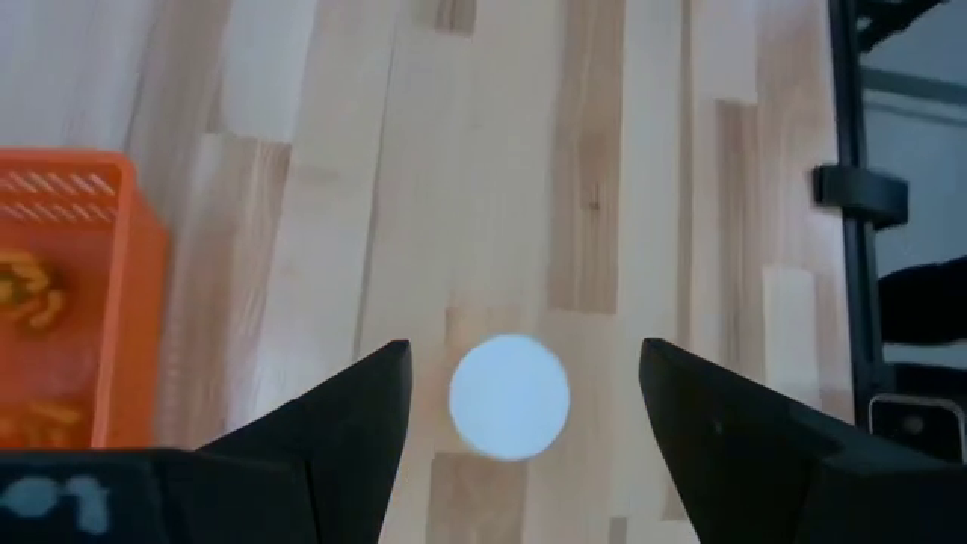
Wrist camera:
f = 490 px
From the fingertips, how would one move along the gripper's axes to arrive at the basket located at (79,367)?
A. 19.3 cm to the right / 5.7 cm up / 9.3 cm forward
B. 19.3 cm to the left / 5.7 cm down / 9.3 cm forward
C. 19.3 cm to the right / 5.7 cm down / 9.3 cm forward
D. 19.3 cm to the left / 5.7 cm up / 9.3 cm forward
B
